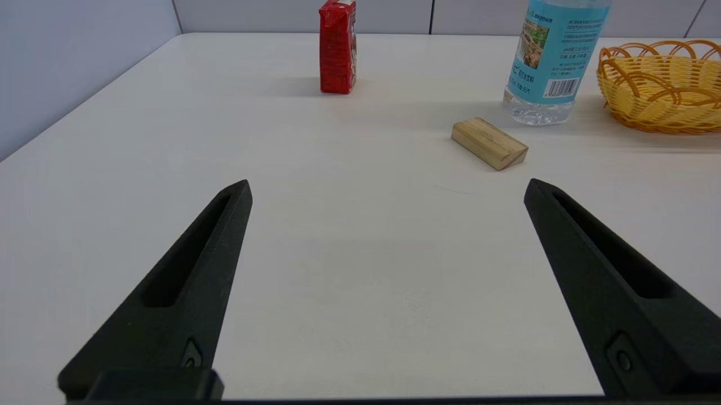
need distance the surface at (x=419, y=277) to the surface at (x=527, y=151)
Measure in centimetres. It's about 18.0cm.
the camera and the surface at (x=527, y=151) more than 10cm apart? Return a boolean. true
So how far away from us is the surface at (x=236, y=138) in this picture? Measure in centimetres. Close to 33.6cm.
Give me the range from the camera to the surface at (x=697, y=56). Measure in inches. 16.2in, roughly.
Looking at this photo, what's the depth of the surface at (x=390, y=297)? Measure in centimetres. Its depth is about 20.5cm.
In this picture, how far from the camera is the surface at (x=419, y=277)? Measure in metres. Looks like 0.216m.
